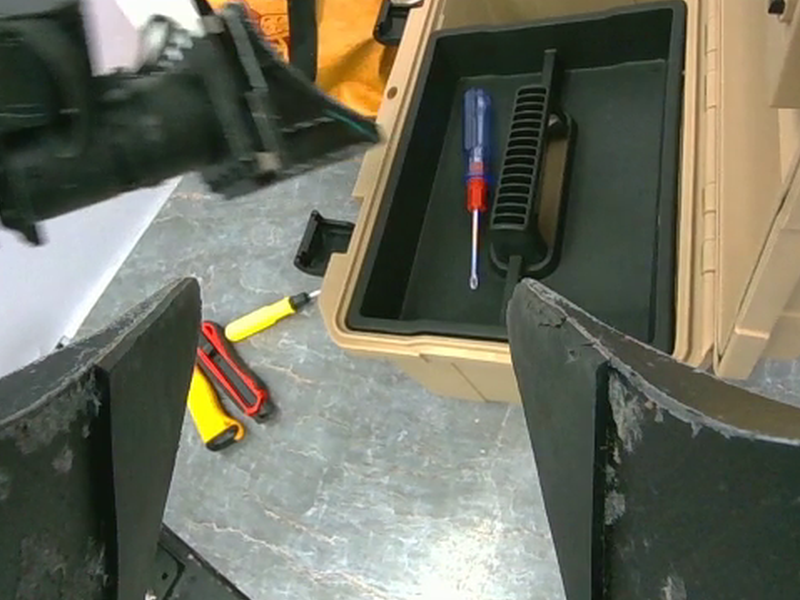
**Question:** which way to nudge the arm for the red-blue screwdriver, left or right
**Answer:** Should be right.

**Question:** How much farther forward along the approach axis is the red-blue screwdriver than the fingertips?
**Answer:** Estimated 33.9 cm.

